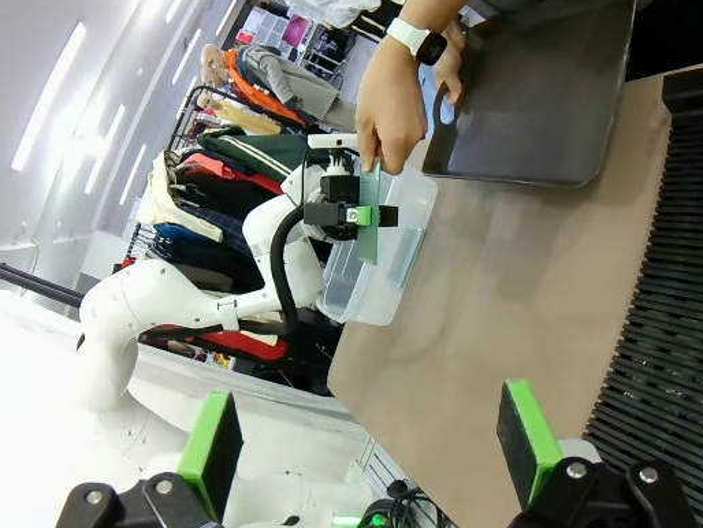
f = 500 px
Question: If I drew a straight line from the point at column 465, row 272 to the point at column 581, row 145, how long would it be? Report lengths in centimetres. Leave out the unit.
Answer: 27.7

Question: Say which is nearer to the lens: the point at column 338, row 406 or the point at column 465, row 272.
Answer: point at column 465, row 272

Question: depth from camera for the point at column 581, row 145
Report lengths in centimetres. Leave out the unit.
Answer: 54.2

